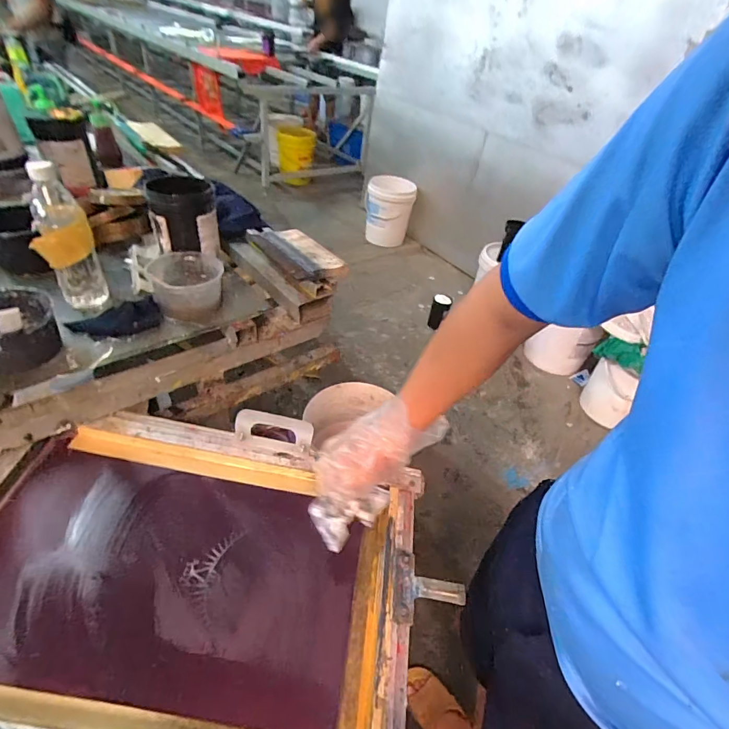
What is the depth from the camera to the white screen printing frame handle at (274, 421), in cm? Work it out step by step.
Edge pixels: (235, 422), (313, 437)
Physical size across the view ~ 12.1 cm
Size in the image = sqrt((313 - 235)**2 + (437 - 422)**2) = 79 px
Focal length ~ 420 px
Depth = focal length * physical size / size in the image = 420 * 12.1 / 79 = 64.3 cm
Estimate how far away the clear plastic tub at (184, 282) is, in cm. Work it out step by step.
Edge pixels: (145, 275), (223, 275)
Physical size across the view ~ 12.7 cm
Size in the image = 223 - 145 = 78 px
Depth = focal length * physical size / size in the image = 420 * 12.7 / 78 = 68.4 cm
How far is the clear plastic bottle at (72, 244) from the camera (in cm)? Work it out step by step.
Edge pixels: (39, 160), (82, 310)
Physical size across the view ~ 23.2 cm
Size in the image = sqrt((82 - 39)**2 + (310 - 160)**2) = 156 px
Depth = focal length * physical size / size in the image = 420 * 23.2 / 156 = 62.5 cm
